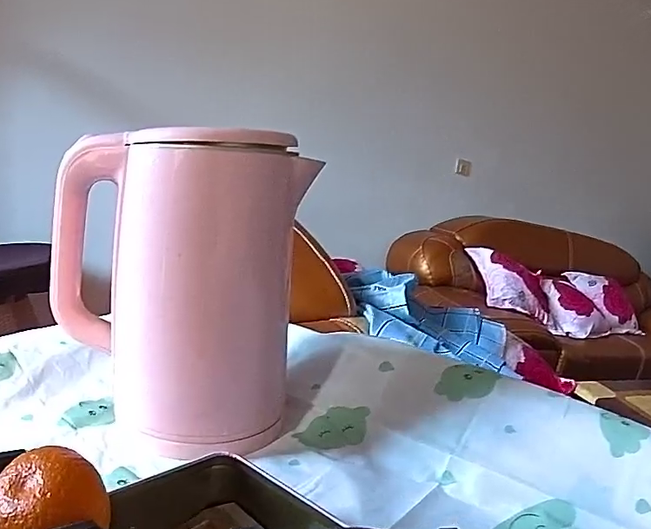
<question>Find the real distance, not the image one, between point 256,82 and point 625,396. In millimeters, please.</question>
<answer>Approximately 2046 mm.</answer>
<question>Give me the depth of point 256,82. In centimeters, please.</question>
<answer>The camera is 244.9 cm from point 256,82.</answer>
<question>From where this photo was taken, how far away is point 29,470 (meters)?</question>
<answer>About 0.154 m.</answer>
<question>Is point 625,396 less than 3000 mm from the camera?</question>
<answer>yes</answer>
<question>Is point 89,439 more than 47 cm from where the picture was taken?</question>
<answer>no</answer>
